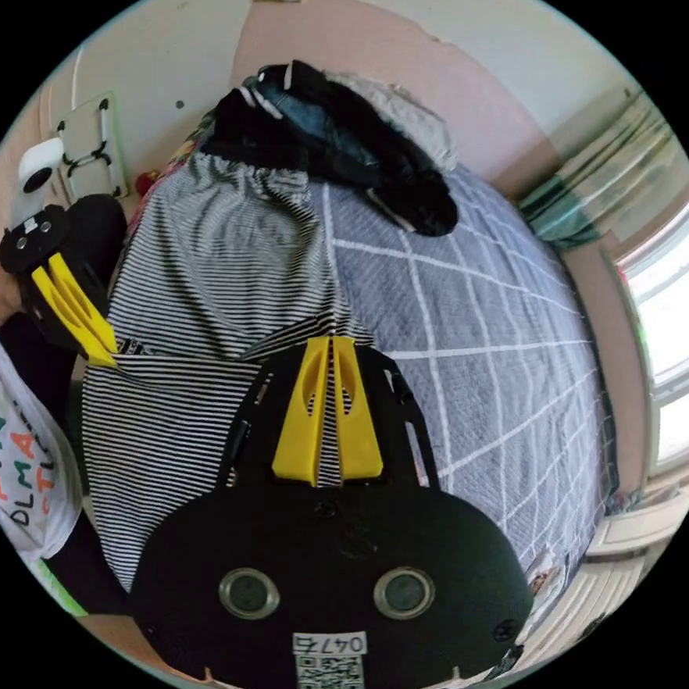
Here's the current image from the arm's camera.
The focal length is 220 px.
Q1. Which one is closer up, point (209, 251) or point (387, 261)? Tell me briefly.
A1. point (209, 251)

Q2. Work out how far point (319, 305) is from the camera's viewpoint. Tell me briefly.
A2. Somewhere near 246mm.

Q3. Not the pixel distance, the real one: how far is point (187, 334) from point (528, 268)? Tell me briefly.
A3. Around 967mm, point to point.

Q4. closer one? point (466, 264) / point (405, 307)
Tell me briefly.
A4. Point (405, 307) is nearer the lens.

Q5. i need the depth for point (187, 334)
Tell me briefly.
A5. 186mm from the camera.

